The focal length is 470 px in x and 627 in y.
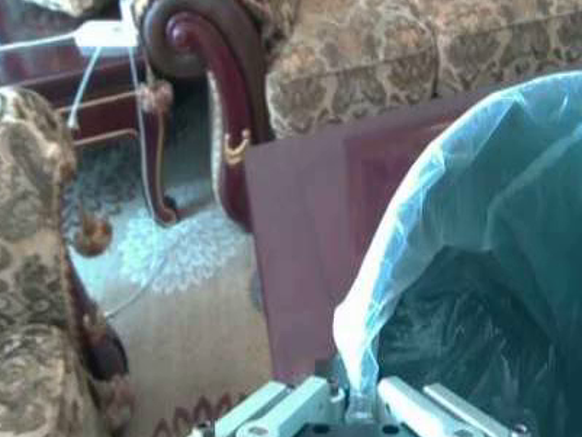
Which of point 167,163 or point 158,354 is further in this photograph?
point 167,163

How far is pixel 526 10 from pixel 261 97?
2.680 ft

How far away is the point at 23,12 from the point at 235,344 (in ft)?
3.66

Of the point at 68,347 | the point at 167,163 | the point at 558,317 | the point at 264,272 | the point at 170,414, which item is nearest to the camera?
the point at 558,317

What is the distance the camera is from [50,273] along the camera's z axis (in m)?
0.88

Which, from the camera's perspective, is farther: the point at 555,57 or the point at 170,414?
the point at 555,57

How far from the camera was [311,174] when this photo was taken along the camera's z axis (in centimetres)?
93.2

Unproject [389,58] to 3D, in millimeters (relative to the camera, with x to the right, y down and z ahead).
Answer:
(289, -346, 1347)

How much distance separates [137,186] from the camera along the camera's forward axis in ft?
5.76

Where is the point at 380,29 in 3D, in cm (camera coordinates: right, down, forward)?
(27.2, -42.2, 139.1)

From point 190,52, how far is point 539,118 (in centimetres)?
119.9

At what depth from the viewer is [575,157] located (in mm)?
224

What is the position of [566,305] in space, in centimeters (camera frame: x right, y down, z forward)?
(16.5, 3.9, 27.0)

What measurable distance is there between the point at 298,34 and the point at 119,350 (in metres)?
0.83

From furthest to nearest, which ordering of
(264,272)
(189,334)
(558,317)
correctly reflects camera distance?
1. (189,334)
2. (264,272)
3. (558,317)

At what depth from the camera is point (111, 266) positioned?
157.0cm

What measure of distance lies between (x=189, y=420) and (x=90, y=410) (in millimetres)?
275

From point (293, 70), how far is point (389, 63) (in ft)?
0.91

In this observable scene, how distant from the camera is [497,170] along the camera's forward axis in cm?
22.7

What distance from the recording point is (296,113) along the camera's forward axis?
1.37m

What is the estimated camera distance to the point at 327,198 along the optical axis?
0.88 m

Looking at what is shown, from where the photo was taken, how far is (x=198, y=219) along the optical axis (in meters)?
1.63

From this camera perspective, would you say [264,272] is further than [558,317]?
Yes
